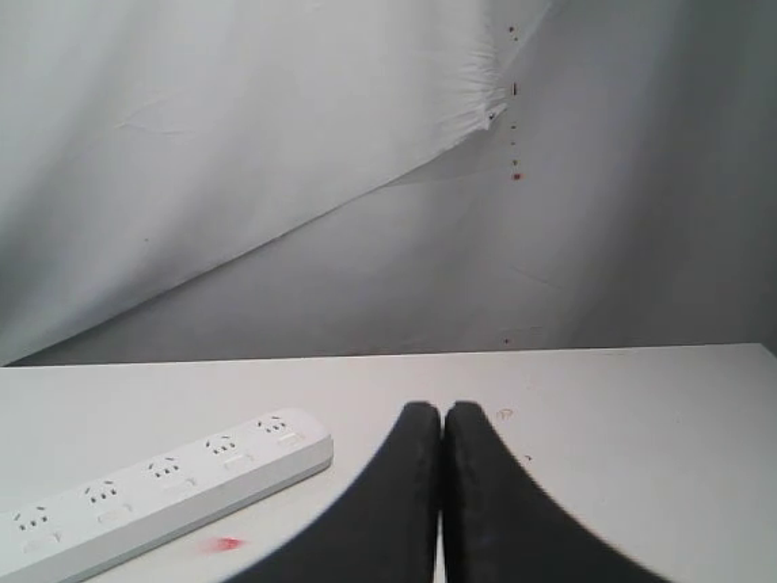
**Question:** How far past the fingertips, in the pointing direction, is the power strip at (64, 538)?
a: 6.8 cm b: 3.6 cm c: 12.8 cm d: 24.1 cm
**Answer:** d

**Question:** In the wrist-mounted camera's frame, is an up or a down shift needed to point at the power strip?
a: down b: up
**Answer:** a

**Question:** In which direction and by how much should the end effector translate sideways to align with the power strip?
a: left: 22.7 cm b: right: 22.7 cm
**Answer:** a

